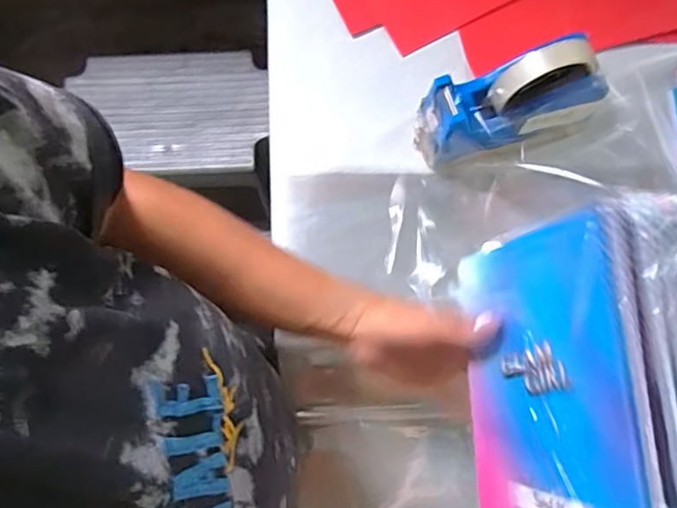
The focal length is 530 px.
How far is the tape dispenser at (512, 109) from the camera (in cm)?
48.0
